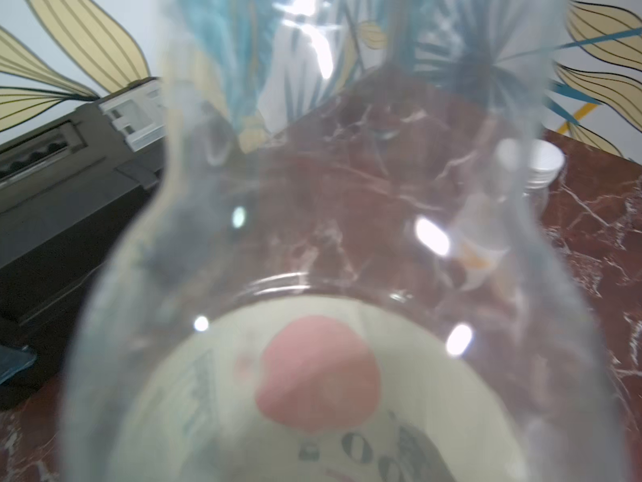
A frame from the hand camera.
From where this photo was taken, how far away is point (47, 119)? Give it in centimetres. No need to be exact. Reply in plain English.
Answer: Point (47, 119) appears at a camera distance of 35 centimetres.
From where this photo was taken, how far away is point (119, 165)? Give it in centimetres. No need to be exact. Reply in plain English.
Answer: Point (119, 165) appears at a camera distance of 27 centimetres.
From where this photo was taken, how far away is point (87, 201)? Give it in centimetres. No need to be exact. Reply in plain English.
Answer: Point (87, 201) appears at a camera distance of 26 centimetres.
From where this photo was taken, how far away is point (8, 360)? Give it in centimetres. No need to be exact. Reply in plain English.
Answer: Point (8, 360) appears at a camera distance of 26 centimetres.
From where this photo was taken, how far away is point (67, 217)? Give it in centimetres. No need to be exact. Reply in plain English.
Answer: Point (67, 217) appears at a camera distance of 25 centimetres.
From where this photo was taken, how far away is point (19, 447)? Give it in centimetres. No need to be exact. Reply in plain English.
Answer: Point (19, 447) appears at a camera distance of 30 centimetres.
